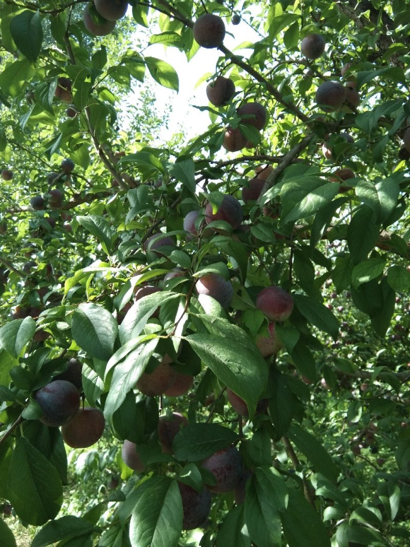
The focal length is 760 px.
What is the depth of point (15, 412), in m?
0.732
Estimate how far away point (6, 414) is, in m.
0.728
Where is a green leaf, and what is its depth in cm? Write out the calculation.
Location: (34, 485)
Edges: (22, 437), (42, 523)
Apparent size = sqrt((42 - 22)^2 + (523 - 437)^2) = 88 px
Real size: about 8.0 cm
Distance = focal length * real size / apparent size = 760 * 8.0 / 88 = 69.1 cm
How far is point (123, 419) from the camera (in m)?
0.693
